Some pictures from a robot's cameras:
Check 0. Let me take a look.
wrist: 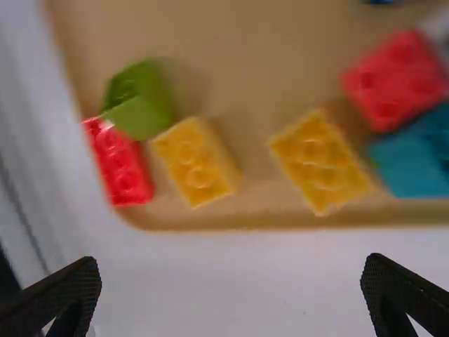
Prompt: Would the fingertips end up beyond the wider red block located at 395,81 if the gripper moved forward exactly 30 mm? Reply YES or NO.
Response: NO.

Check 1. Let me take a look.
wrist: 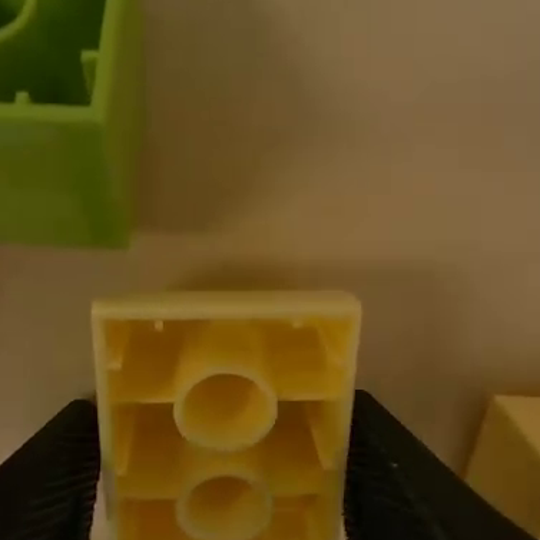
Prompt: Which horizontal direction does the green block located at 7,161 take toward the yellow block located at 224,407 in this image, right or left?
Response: Right.

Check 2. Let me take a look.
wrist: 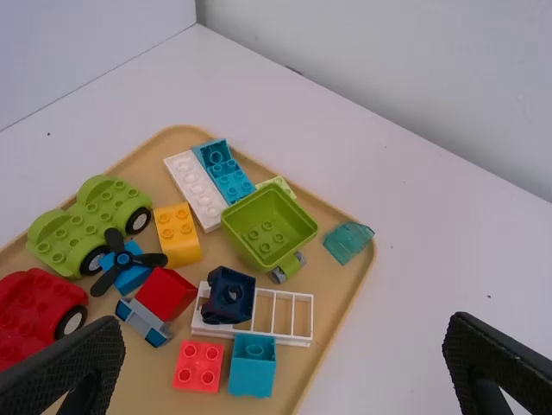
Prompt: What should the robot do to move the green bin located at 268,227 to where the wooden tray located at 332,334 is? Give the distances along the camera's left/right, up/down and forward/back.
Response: Right by 56 mm, down by 91 mm, back by 25 mm.

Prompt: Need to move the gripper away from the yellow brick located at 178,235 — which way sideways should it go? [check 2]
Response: Right.

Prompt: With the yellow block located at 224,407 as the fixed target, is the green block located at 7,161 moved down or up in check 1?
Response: Down.

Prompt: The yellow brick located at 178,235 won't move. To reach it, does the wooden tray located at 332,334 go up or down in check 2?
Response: Up.

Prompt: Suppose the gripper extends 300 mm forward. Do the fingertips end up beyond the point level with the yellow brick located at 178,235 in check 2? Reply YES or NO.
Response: YES.

